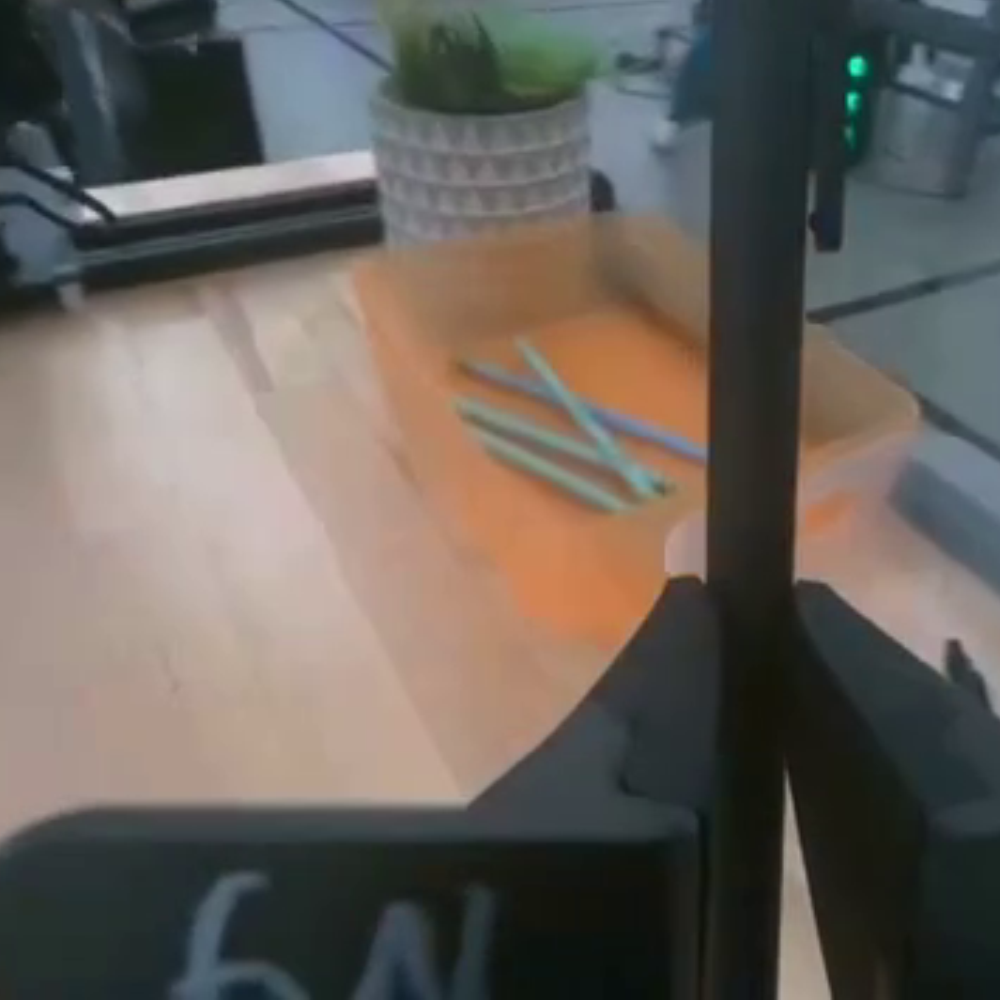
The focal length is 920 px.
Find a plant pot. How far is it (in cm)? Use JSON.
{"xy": [483, 173], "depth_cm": 53.2}
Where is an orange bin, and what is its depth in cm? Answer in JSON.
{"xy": [587, 285], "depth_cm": 59.5}
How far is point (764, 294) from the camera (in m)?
0.092
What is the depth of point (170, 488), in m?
0.436
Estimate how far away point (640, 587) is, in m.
0.375
